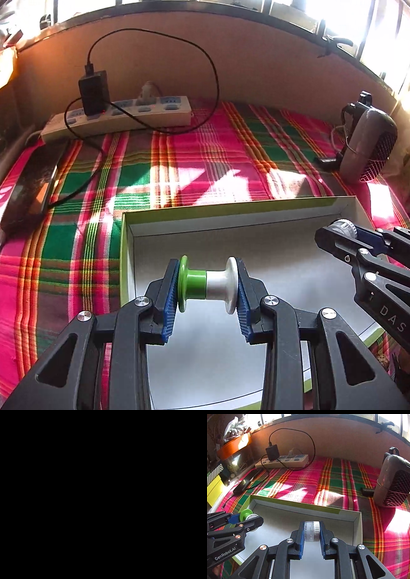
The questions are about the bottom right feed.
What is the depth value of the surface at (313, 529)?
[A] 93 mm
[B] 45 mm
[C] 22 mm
A
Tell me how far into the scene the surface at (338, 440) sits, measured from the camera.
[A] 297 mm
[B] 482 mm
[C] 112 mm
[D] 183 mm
A
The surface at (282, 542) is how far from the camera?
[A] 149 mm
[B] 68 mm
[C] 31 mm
B
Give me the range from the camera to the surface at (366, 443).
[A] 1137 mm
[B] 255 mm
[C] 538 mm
B
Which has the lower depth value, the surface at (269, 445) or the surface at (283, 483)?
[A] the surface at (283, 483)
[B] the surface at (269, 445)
A
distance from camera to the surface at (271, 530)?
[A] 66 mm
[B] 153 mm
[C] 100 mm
B
